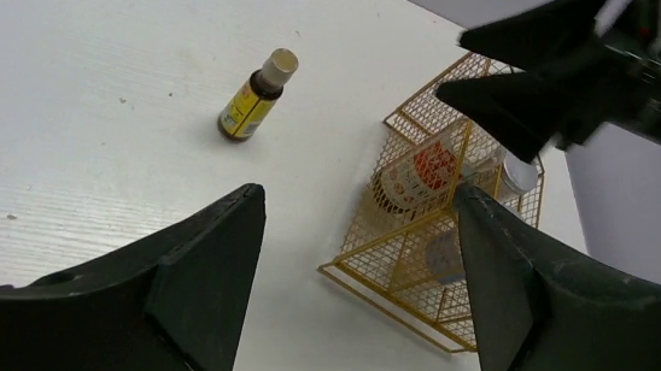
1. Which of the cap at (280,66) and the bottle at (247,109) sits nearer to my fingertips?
The cap
